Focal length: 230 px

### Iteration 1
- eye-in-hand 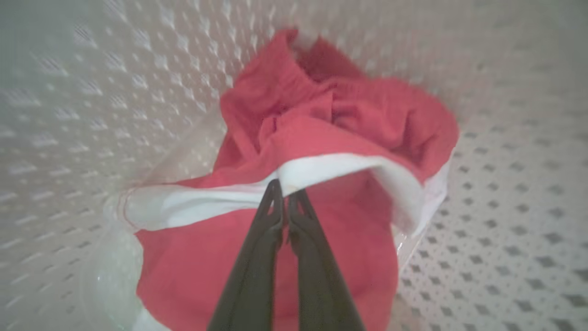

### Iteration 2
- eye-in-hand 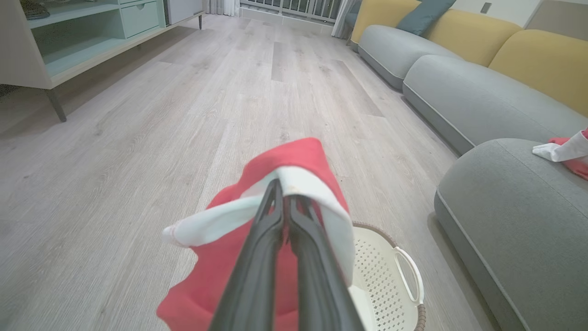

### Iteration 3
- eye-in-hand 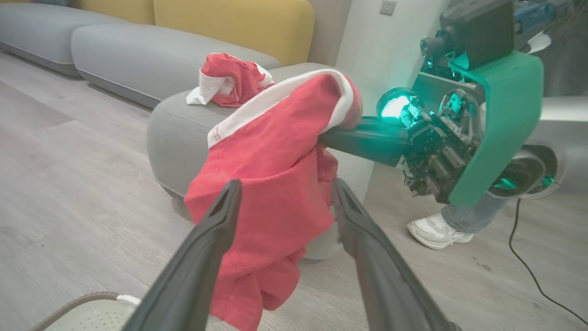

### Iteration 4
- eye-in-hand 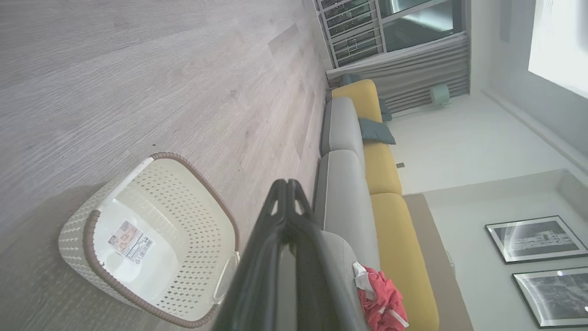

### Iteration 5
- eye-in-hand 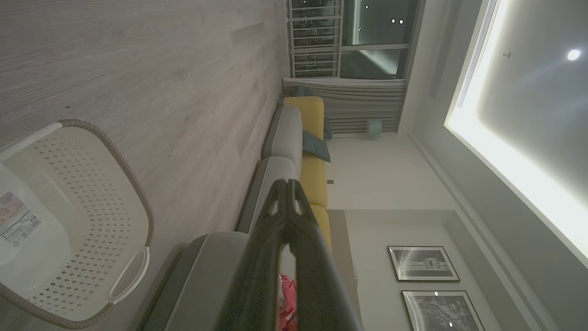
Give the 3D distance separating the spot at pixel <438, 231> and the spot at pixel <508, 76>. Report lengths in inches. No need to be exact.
88 inches
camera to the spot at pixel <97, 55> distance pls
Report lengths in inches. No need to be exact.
20 inches
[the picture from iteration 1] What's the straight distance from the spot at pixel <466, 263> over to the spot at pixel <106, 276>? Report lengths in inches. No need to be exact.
9 inches
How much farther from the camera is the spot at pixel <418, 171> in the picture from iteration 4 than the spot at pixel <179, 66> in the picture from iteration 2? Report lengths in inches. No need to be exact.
52 inches
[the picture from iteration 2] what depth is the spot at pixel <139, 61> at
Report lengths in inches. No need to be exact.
56 inches
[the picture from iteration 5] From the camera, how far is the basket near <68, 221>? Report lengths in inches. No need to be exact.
17 inches
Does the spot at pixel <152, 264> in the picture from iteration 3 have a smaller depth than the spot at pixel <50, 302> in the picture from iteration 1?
nope
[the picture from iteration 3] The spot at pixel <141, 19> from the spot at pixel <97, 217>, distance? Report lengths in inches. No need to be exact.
68 inches
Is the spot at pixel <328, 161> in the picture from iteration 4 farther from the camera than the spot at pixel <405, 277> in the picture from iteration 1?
yep
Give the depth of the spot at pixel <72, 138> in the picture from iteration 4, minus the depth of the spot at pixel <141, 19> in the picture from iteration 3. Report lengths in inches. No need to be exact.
-50 inches
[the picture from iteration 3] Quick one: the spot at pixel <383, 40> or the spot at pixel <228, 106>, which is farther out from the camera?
the spot at pixel <383, 40>
